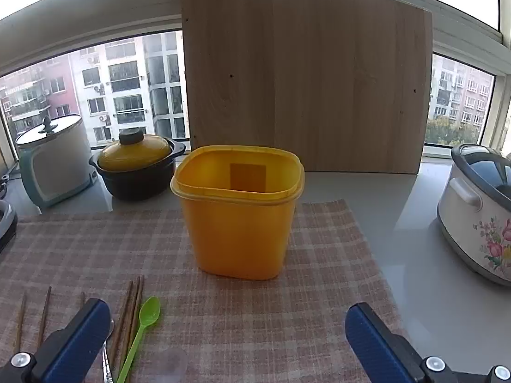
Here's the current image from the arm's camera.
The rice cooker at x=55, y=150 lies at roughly 19.2 in from the camera.
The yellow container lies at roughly 10.9 in from the camera.
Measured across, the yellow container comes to 4.8 in.
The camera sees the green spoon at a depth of 12.8 in.
